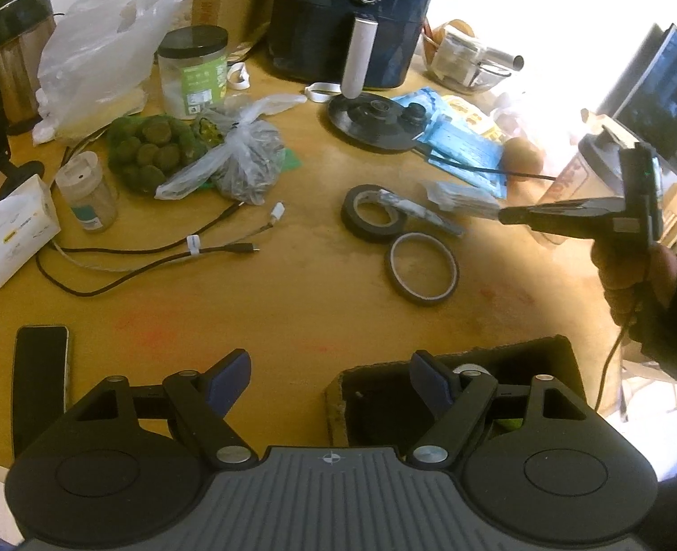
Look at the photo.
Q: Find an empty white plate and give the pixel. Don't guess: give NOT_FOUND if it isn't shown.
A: NOT_FOUND
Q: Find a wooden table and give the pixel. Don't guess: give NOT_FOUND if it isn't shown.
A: <298, 294>
